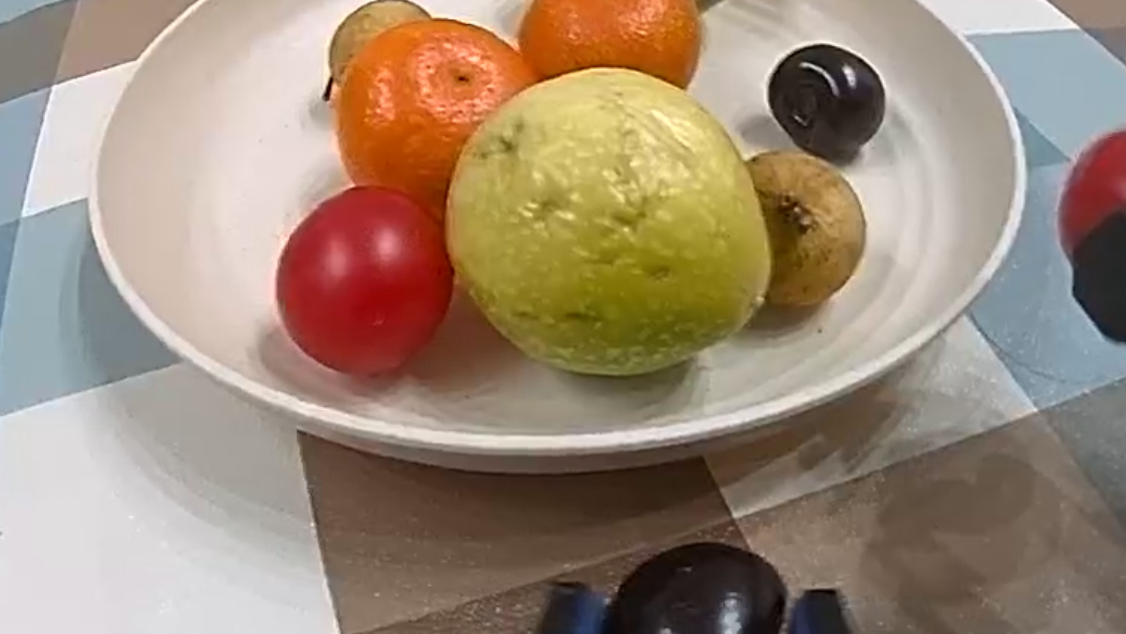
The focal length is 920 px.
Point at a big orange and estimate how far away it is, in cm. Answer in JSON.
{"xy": [615, 9], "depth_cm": 19.7}
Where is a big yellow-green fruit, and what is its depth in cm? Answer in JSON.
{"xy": [607, 231], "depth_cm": 14.1}
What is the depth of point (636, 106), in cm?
14.7
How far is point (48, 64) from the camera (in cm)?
24.6
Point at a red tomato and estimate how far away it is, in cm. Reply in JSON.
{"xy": [366, 278], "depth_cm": 15.3}
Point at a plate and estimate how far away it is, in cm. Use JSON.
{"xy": [216, 151], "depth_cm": 20.6}
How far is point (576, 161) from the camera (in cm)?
14.1
